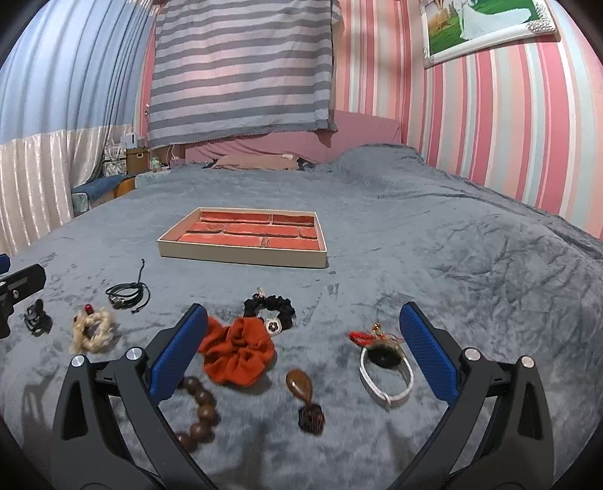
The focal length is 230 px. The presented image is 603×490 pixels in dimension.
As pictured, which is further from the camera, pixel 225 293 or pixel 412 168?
pixel 412 168

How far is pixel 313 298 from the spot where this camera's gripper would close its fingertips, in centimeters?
21.7

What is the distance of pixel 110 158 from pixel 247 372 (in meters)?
2.366

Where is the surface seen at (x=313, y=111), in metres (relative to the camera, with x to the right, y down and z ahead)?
(0.104, -1.104, 1.785)

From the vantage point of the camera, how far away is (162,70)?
1.488m

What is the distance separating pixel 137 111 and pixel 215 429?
110.49 inches

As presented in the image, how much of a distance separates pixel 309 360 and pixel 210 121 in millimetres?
2084

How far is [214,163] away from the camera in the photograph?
1792mm

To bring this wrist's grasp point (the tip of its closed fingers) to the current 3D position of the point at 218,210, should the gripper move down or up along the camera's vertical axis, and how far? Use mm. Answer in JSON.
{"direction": "up", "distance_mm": 118}

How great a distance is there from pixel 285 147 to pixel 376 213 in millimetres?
1420

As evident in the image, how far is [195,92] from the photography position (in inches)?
64.19

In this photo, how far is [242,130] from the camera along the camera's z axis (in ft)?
5.949

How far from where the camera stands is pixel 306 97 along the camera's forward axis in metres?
1.739

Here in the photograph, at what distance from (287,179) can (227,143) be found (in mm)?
974

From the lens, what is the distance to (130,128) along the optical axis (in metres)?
1.810

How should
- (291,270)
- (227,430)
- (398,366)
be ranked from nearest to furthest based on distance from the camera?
(227,430), (398,366), (291,270)

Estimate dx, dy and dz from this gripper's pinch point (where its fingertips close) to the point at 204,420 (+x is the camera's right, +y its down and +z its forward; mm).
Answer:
(-85, 119, 13)

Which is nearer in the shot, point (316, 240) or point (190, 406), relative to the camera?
point (190, 406)

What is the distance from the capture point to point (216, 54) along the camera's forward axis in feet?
4.921

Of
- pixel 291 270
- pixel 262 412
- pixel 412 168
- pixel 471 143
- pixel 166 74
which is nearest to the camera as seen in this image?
pixel 262 412

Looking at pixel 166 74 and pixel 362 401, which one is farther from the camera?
pixel 166 74

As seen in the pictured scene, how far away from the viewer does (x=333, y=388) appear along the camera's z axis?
0.204m

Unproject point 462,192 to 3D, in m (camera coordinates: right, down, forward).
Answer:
(0.520, -0.152, 0.614)

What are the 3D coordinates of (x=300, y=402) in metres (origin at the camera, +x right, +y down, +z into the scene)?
(-0.001, 0.157, 0.185)

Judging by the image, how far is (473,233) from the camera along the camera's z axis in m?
0.436

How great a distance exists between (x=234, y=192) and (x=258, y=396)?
0.885 m

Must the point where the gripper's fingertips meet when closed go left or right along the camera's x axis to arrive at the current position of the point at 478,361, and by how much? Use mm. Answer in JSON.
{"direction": "right", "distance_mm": 61}
